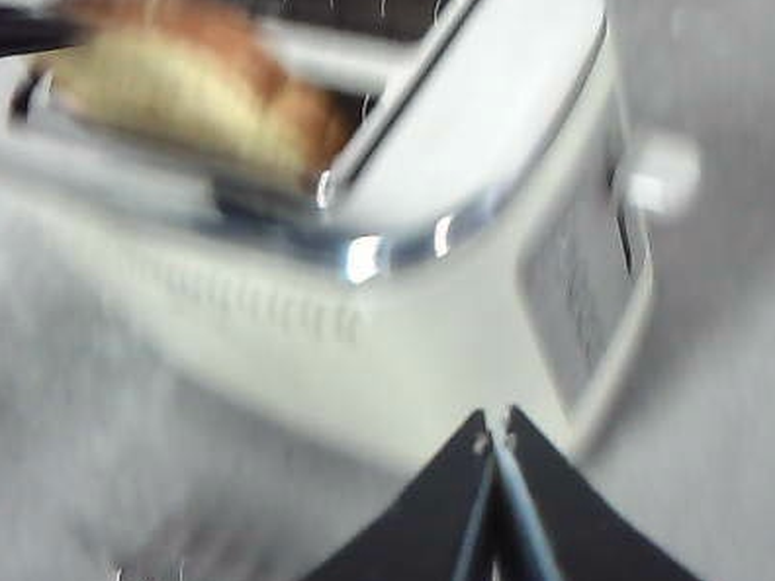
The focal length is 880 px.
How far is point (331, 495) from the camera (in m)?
0.408
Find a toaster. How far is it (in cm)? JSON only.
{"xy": [456, 272], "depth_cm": 25.9}
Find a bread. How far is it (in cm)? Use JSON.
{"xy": [175, 67], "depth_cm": 26.9}
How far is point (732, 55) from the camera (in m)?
0.514
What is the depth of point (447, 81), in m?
0.284
